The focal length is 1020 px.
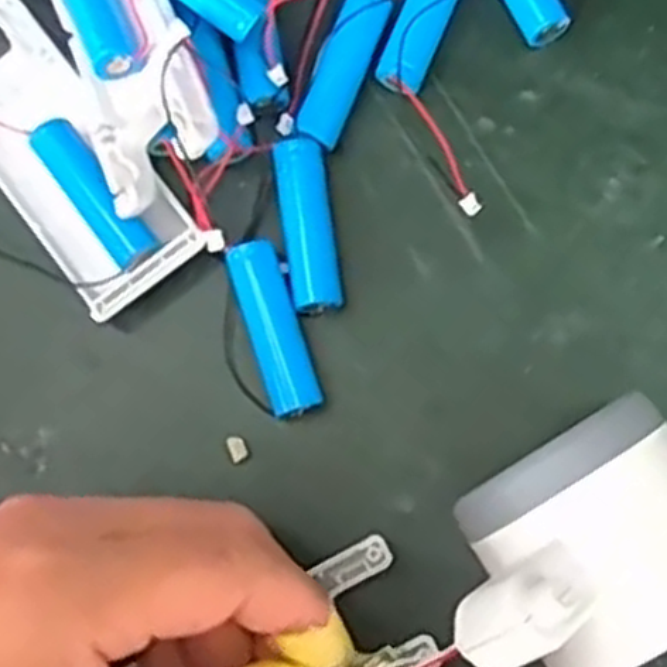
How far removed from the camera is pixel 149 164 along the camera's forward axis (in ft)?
0.99

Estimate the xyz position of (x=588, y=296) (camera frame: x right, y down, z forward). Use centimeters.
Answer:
(7.6, -1.1, 29.7)

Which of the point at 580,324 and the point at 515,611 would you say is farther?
the point at 580,324

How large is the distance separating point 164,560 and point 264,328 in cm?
8.8

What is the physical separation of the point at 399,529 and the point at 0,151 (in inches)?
6.48

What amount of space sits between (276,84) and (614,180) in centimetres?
10.5

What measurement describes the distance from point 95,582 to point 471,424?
0.12 m

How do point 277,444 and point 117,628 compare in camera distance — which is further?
point 277,444

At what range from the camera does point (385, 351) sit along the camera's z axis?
302mm

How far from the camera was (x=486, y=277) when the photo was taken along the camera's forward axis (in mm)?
300

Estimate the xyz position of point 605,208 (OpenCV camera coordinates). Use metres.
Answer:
(0.082, -0.038, 0.300)

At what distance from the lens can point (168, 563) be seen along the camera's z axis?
22.4 cm

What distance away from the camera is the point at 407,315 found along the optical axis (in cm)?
30.2

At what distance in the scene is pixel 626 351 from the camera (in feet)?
0.96

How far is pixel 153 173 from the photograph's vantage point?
0.991 feet

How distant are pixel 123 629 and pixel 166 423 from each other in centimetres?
9.2

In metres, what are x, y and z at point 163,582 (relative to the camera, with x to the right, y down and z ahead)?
(-0.036, 0.053, 0.222)

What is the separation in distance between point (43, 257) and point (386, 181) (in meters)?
0.10

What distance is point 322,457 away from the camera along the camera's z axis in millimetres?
298

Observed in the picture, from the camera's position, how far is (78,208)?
1.011 ft
